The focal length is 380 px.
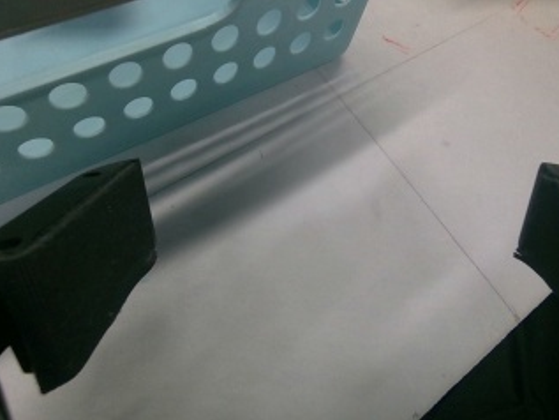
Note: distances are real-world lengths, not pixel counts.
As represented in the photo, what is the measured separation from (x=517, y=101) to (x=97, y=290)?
0.18 m

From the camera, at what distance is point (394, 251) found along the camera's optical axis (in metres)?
0.13

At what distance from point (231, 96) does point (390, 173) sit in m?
0.07

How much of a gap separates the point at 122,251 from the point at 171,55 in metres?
0.06

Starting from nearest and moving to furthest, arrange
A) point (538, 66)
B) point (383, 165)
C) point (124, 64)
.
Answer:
point (124, 64) < point (383, 165) < point (538, 66)

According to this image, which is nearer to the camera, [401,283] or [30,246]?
[30,246]

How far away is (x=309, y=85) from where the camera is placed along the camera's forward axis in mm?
155

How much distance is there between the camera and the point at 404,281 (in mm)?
129

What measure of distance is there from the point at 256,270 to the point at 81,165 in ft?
0.22

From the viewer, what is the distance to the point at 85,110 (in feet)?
0.36

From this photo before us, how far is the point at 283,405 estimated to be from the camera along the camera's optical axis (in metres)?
0.11

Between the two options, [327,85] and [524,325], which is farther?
[327,85]

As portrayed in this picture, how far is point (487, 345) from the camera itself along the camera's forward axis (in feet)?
0.40

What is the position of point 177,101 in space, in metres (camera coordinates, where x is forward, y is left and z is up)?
(0.127, 0.033, 0.035)

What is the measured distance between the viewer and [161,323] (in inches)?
4.66

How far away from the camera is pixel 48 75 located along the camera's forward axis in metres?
0.09

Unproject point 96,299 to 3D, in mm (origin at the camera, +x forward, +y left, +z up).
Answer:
(71, 33, -16)

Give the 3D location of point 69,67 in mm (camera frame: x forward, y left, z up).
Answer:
(96, 50, 34)

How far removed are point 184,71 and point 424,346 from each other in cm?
11.4

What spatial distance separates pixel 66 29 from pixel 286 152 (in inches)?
3.83

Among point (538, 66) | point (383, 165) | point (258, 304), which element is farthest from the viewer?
point (538, 66)

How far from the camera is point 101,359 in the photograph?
0.373ft

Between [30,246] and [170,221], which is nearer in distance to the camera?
[30,246]
